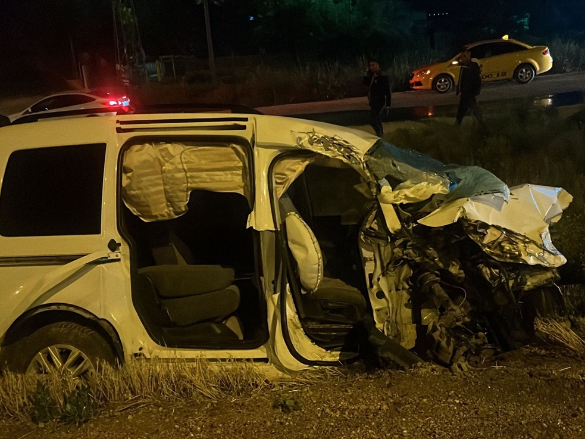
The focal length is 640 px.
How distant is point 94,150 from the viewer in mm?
3951

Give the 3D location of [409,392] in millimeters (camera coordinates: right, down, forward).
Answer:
(681, 1006, 3706)

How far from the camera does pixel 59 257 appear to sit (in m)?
3.86

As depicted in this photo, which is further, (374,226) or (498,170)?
(498,170)

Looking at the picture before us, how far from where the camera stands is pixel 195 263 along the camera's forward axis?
488 centimetres

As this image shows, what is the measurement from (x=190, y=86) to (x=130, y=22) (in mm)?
3370

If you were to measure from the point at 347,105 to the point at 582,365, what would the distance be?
1647cm

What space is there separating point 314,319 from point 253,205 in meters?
1.05

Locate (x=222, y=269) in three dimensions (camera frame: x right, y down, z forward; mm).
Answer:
(-494, 351, 4467)

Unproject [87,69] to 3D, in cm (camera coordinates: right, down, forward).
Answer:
(-1143, -834, 3540)

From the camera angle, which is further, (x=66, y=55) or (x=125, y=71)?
(x=66, y=55)

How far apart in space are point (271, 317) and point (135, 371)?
0.90 m

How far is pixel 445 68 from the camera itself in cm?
1978

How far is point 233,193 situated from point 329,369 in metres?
1.70

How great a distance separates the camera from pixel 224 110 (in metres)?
4.41

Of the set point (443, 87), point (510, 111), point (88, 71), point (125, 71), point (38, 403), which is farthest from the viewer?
point (88, 71)

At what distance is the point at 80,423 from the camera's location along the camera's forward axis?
3.67m

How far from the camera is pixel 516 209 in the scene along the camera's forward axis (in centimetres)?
394

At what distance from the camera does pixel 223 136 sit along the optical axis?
153 inches

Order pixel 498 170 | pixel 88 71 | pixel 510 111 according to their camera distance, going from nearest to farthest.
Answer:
pixel 498 170
pixel 510 111
pixel 88 71

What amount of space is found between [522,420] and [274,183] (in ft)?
6.26

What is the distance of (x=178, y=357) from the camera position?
397cm

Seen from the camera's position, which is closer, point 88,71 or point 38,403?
point 38,403
